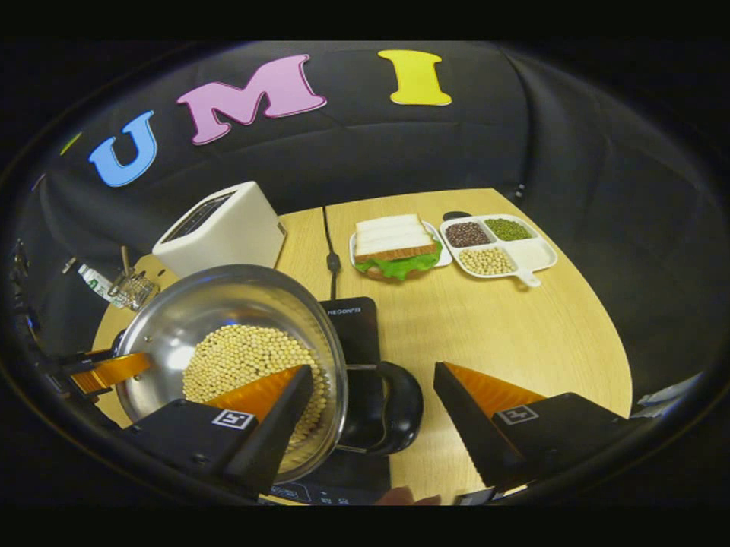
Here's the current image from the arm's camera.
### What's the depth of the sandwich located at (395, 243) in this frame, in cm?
Around 28.4 cm.

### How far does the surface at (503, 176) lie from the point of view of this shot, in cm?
I'd say 53.8 cm.

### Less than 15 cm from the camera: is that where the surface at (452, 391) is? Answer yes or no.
yes

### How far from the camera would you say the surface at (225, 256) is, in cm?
That's 24.3 cm.

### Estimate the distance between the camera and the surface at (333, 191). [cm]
57.0 cm or so.

